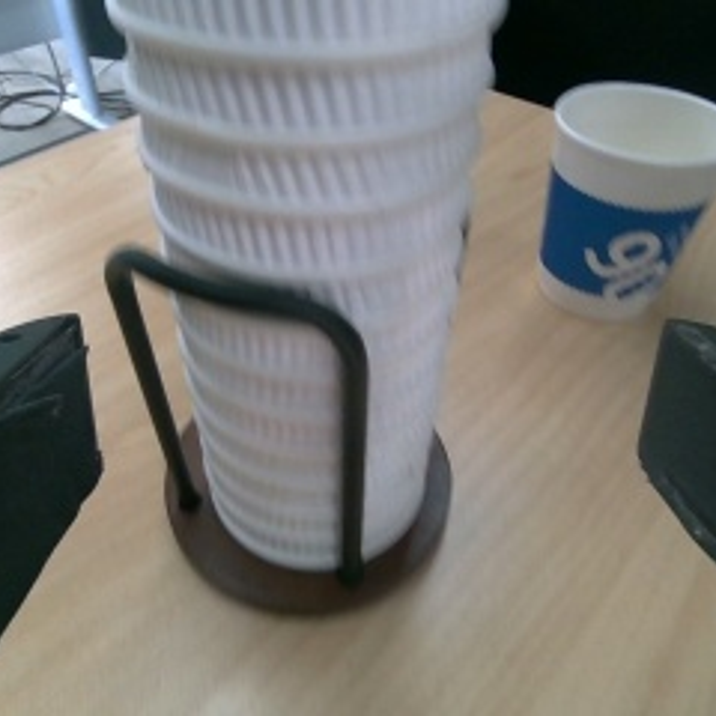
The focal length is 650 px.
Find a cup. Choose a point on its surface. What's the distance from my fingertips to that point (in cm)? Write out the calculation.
Where the fingertips would meet: at (386, 395), depth ≈ 11.2 cm
Cup: at (651, 141), depth ≈ 30.5 cm
Forward = object depth − fingertip depth = 30.5 − 11.2 = 19.3 cm
Right of the fingertips ≈ 14.5 cm
Down from the fingertips ≈ -10.9 cm
Total distance = √(forward² + right² + down²) = √(19.3² + 14.5² + (-10.9)²) = 26.5 cm
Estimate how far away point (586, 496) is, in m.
0.25
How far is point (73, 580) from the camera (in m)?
0.22
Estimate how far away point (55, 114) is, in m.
1.92
